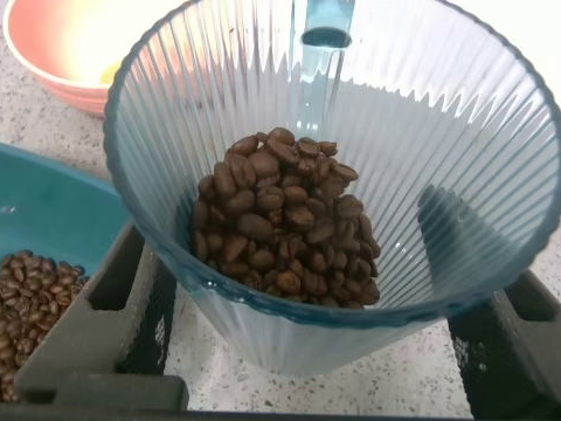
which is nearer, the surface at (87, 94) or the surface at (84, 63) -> the surface at (87, 94)
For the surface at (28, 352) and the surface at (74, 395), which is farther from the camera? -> the surface at (28, 352)
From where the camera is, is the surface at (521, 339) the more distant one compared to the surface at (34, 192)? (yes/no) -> no
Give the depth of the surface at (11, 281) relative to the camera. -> 0.25 m
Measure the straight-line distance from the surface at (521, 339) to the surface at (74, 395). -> 0.08 m
